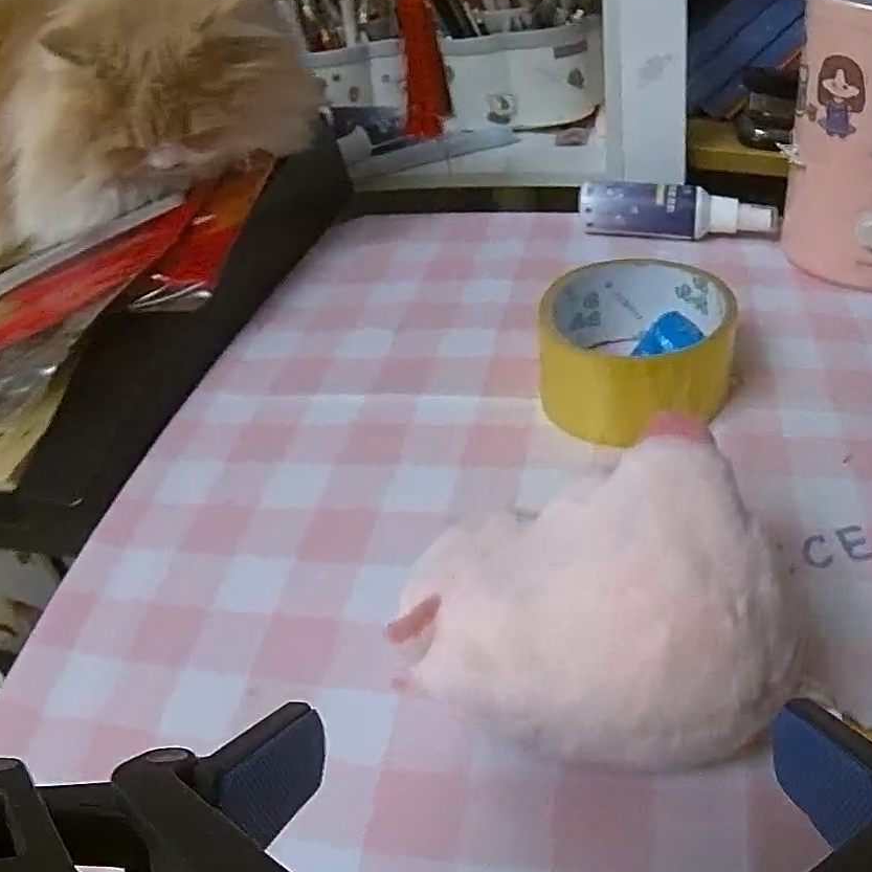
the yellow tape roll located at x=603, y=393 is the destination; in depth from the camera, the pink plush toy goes farther
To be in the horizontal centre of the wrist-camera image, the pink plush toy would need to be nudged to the left.
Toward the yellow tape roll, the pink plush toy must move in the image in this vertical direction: up.
